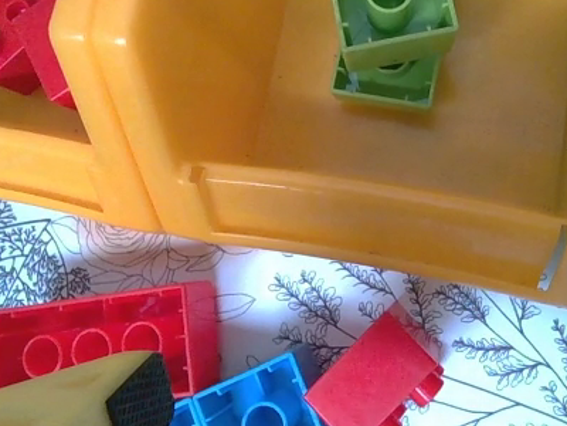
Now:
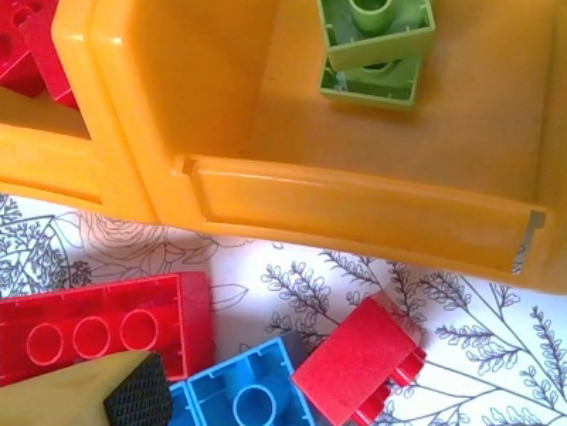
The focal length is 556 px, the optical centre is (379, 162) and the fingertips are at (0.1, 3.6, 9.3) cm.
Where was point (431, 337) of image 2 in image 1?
[448, 350]
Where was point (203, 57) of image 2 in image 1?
[210, 57]
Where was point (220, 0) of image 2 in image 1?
out of view
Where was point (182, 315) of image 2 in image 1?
[187, 328]
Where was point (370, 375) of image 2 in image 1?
[387, 394]
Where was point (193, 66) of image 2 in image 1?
[200, 66]
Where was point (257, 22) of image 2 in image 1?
[265, 18]
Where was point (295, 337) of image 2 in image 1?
[306, 350]
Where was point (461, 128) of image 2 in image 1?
[481, 133]
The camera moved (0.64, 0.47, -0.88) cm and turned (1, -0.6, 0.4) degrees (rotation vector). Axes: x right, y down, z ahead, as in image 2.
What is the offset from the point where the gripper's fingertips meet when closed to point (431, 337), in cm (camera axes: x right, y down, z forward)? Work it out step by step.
Match in image 1: (448, 350)
Lens distortion: small
With the camera's turn undone = (448, 350) rotated by (-1, 0.6, -0.4) degrees = (456, 361)
Shift in x = 456 - 431 = 25 px
Pixels from centre = 456 - 379 = 77 px
Depth = (focal length · move right - pixels from centre · move ahead) / shift = (556 · 0.64 - 77 · (-0.88)) / 25 = (355.84 - (-67.76)) / 25 = 423.6 / 25 = 16.9 cm
Right of the camera = (x - centre x) · depth / focal length = (431 - 379) · 16.9 / 556 = 1.6 cm
Down from the camera = (y - centre y) · depth / focal length = (337 - 162) · 16.9 / 556 = 5.3 cm
Offset = (right, down, depth) - fingertips = (1.6, 5.3, 16.9) - (0.1, 3.6, 9.3) = (1.5, 1.7, 7.6) cm
Would closing now pinch that exact spot? no
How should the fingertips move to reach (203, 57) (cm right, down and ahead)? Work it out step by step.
Match in image 1: (210, 57)
Lens distortion: small
With the camera's turn undone = (210, 57) rotated by (-1, 0.6, -0.4) degrees = (216, 68)
Shift in x = 216 - 203 = 13 px
Pixels from centre = 216 - 379 = -163 px
Depth = (focal length · move right - pixels from centre · move ahead) / shift = (556 · 0.64 - (-163) · (-0.88)) / 13 = (355.84 - 143.44) / 13 = 212.4 / 13 = 16.3 cm
Right of the camera = (x - centre x) · depth / focal length = (203 - 379) · 16.3 / 556 = -5.2 cm
Down from the camera = (y - centre y) · depth / focal length = (57 - 162) · 16.3 / 556 = -3.1 cm
Offset = (right, down, depth) - fingertips = (-5.2, -3.1, 16.3) - (0.1, 3.6, 9.3) = (-5.3, -6.7, 7.0) cm
Would closing now pinch that exact spot? no
